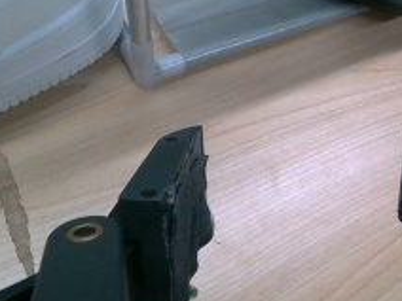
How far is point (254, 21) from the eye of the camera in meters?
0.255

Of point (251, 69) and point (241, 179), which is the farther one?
point (251, 69)

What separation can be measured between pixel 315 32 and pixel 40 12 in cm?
16.4

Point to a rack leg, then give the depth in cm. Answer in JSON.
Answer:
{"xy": [137, 4], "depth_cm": 18.3}

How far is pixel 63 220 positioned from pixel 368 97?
7.21 inches

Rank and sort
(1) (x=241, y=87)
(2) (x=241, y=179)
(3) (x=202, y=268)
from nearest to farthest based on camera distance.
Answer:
(3) (x=202, y=268) → (2) (x=241, y=179) → (1) (x=241, y=87)

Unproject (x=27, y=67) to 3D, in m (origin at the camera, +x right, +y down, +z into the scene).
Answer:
(-0.078, -0.038, 0.201)

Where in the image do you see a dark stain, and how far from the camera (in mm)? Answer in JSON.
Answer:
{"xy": [4, 182], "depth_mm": 204}

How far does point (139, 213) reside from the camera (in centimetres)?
7.6

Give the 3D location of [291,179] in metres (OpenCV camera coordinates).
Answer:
(0.048, 0.015, 0.214)

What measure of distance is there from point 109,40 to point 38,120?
54 millimetres

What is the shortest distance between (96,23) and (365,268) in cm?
18.0

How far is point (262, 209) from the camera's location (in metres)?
0.206

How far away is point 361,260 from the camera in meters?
0.196

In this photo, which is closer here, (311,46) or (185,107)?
(185,107)

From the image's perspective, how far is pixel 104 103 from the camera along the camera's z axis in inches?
8.95

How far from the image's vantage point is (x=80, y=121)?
22.1 centimetres

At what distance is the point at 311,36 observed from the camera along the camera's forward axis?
26.3 cm

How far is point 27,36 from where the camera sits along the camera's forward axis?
189 mm
